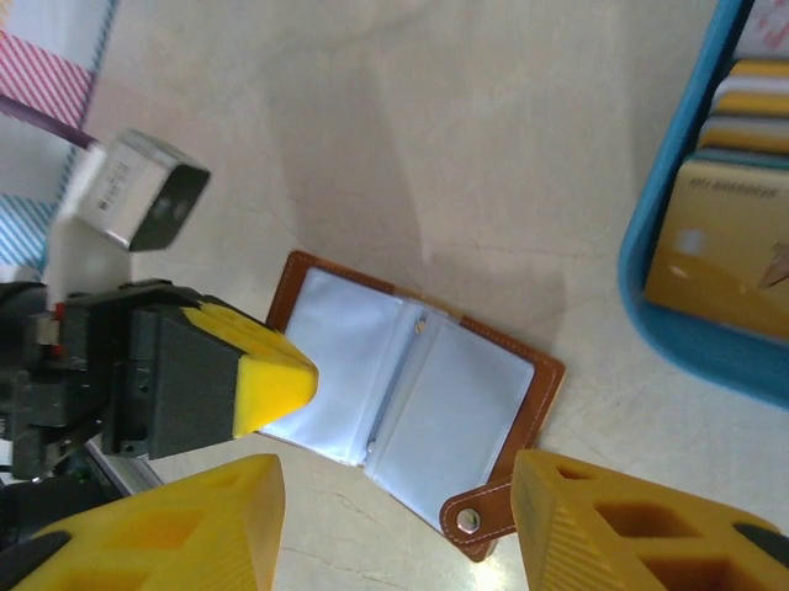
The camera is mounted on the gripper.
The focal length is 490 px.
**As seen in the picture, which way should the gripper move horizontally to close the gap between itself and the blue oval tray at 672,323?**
right

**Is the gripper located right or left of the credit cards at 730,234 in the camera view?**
left

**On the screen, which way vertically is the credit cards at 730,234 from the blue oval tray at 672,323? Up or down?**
up

